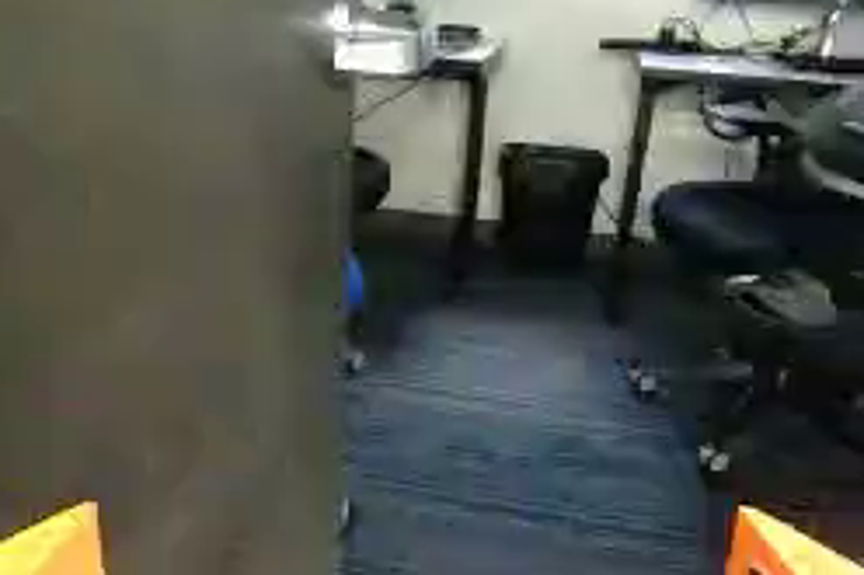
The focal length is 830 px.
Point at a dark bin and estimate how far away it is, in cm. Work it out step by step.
Location: (552, 182)
Edge pixels: (503, 207), (594, 207)
Span in pixels = 594 − 503 = 91 px
Real span ≈ 31.0 cm
Distance from the camera = focal length × real span ÷ span in pixels = 830 × 31.0 ÷ 91 = 282.7 cm
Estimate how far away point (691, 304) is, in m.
2.729
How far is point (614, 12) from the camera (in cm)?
278.9
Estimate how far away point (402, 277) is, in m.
2.858
